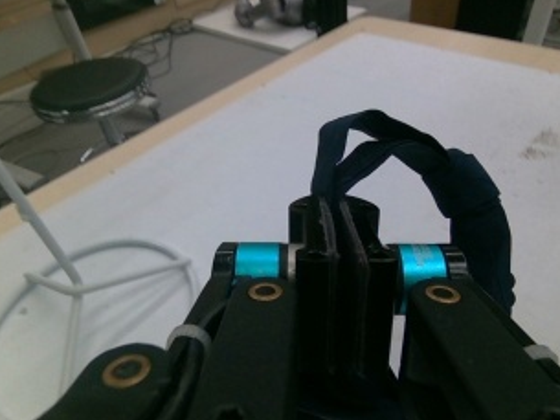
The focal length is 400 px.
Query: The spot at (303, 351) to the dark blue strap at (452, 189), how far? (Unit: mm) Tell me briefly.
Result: I'd say 65 mm.
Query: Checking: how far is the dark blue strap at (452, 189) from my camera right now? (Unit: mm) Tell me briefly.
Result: It's roughly 113 mm from the lens.
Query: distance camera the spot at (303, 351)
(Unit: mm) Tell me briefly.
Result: Depth: 83 mm.
